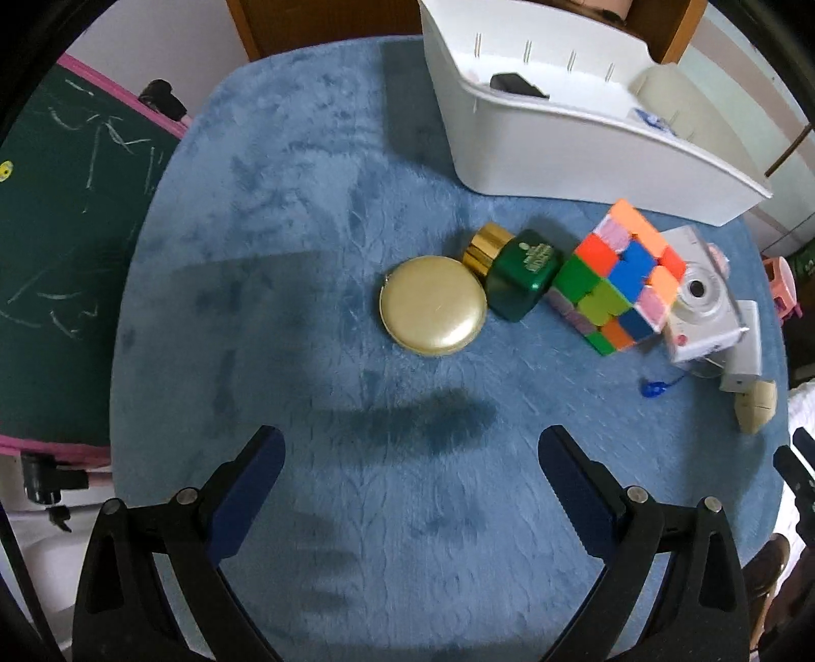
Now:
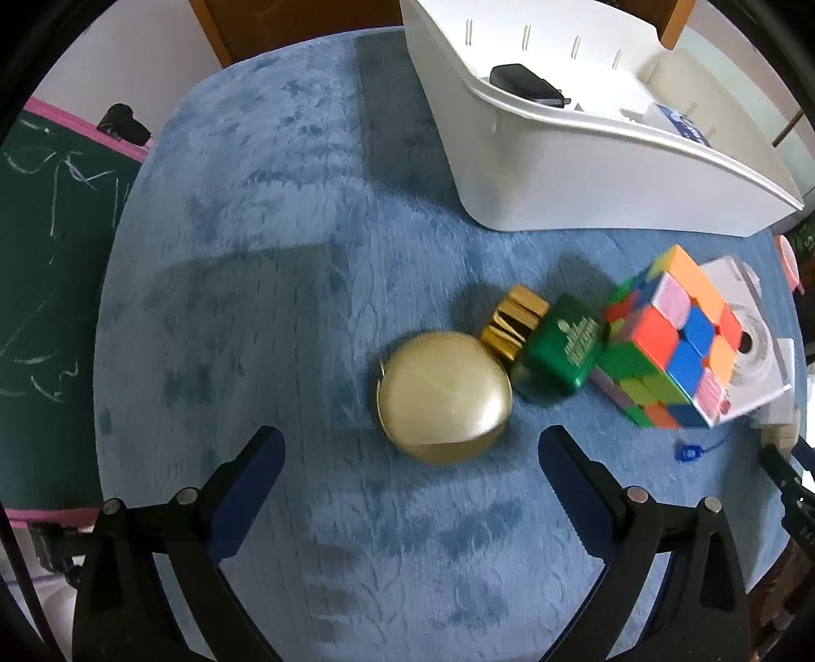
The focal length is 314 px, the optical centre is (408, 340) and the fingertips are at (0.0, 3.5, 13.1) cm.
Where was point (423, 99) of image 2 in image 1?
[433, 96]
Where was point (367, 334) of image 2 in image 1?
[376, 259]
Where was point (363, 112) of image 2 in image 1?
[385, 104]
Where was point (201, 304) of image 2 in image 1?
[238, 237]
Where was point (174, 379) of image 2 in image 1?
[206, 294]
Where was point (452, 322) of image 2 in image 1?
[443, 254]
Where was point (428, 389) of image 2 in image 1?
[420, 297]
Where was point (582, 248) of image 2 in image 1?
[553, 212]
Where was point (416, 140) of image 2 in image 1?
[427, 129]
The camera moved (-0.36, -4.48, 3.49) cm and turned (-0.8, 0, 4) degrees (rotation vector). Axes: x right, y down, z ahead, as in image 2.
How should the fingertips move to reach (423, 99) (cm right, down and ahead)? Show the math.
Same point in image 1: (433, 96)
Lens distortion: too large to triangulate
Depth by eye ≈ 17.4 cm
Right of the camera ≈ 1.0 cm
Down from the camera ≈ -17.2 cm
Offset = (right, down, depth) − fingertips = (1.0, -17.2, 17.4) − (0.0, 3.5, 13.1) = (1.0, -20.7, 4.3) cm
Between the fingers? no
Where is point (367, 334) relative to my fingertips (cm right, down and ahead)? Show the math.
Same point in image 1: (376, 259)
Lens distortion: small
With the camera's turn undone = (376, 259) rotated by (0.8, 0, -4) degrees = (370, 257)
Shift in y = 257 − 334 = -77 px
Pixels from centre = 257 − 340 = -83 px
Depth = (focal length × move down − pixels from centre × move ahead) / shift = (314 × (-4.48) − (-83) × 3.49) / (-77) = (-1406.72 − (-289.67)) / (-77) = -1117.05 / (-77) = 14.5 cm
Right of the camera = (x − centre x) × depth / focal length = (367 − 408) × 14.5 / 314 = -1.9 cm
Down from the camera = (y − centre y) × depth / focal length = (334 − 340) × 14.5 / 314 = -0.3 cm
Offset = (right, down, depth) − fingertips = (-1.9, -0.3, 14.5) − (0.0, 3.5, 13.1) = (-1.9, -3.8, 1.4) cm
Between the fingers? no
